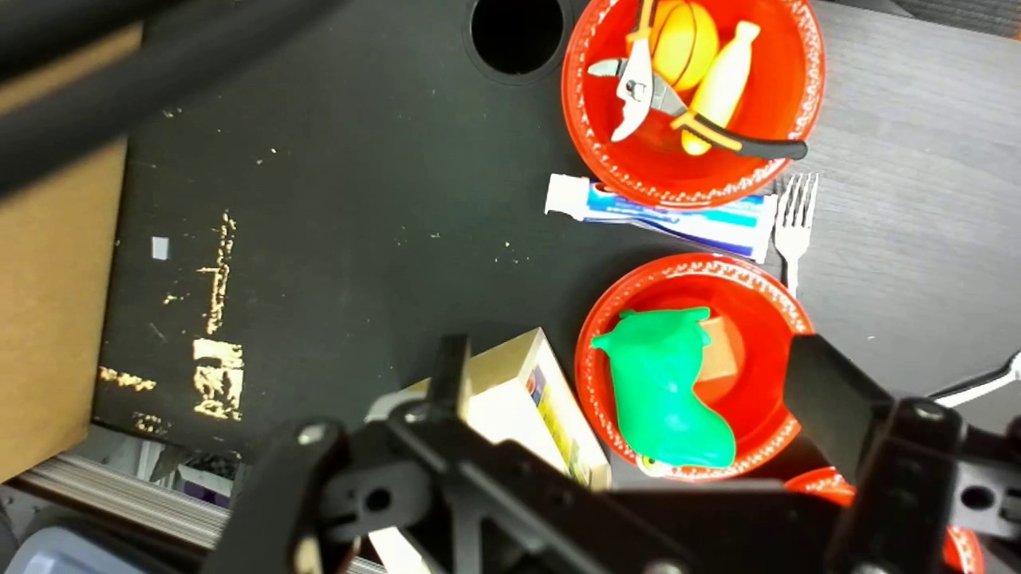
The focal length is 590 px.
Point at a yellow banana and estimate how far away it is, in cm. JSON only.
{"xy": [721, 84], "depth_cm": 40.1}
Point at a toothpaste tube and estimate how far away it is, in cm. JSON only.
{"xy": [678, 215], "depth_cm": 43.3}
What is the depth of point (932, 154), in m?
0.432
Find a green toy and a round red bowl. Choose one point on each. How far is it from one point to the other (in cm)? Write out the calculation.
Green toy: pixel (658, 391), depth ≈ 37.9 cm
Round red bowl: pixel (770, 63), depth ≈ 41.1 cm
Offset across the image ≈ 24.1 cm
Depth offset = 41.1 - 37.9 = 3.2 cm
Straight-line distance = √(offset across the image² + depth offset²) = √(24.1² + 3.2²) = 24.3 cm
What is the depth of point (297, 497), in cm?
9.1
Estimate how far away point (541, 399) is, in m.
0.397
